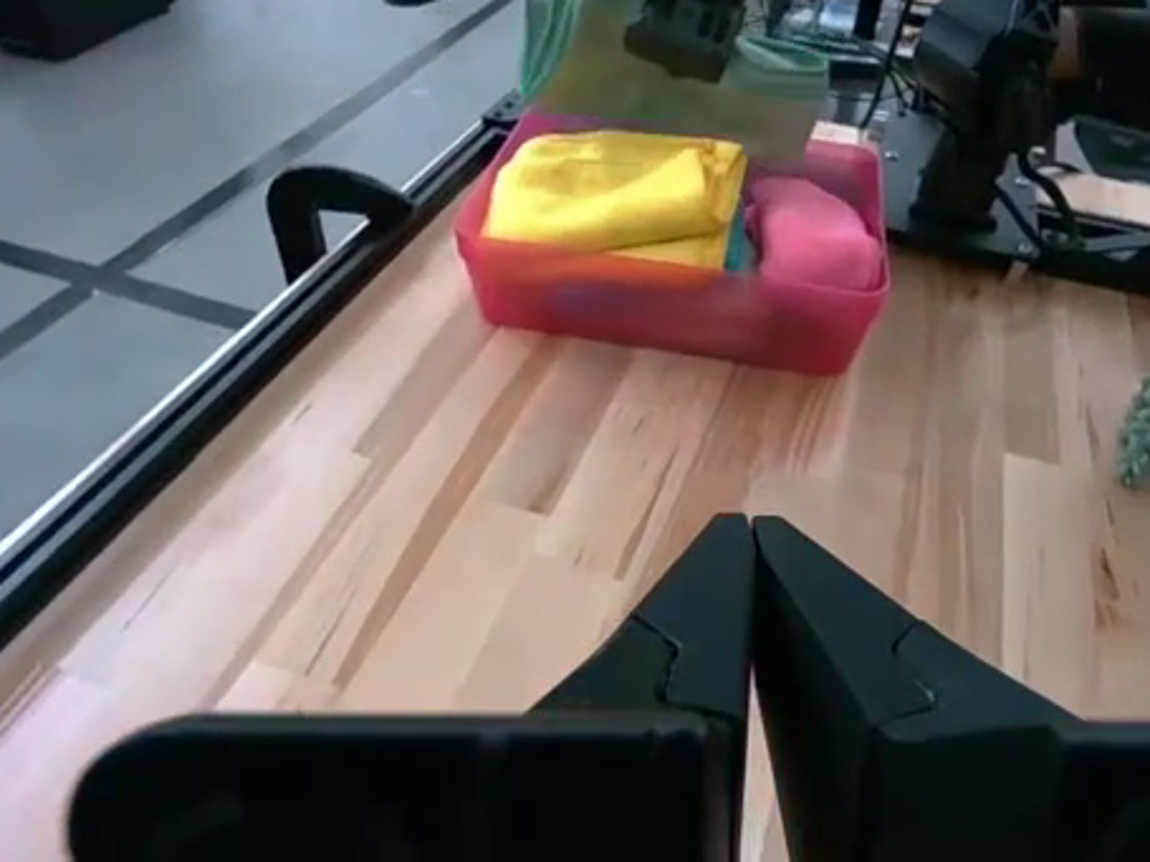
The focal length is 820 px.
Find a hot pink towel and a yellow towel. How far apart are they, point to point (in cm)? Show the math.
Hot pink towel: at (820, 251), depth ~ 46.5 cm
Yellow towel: at (628, 193), depth ~ 45.8 cm
Difference in the image plane ~ 11.3 cm
Depth difference = 46.5 - 45.8 = 0.7 cm
Total distance = sqrt(difference in the image plane**2 + depth difference**2) = sqrt(11.3**2 + 0.7**2) = 11.3 cm
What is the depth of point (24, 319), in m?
1.741
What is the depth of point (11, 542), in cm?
35.6
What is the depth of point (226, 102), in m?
2.537
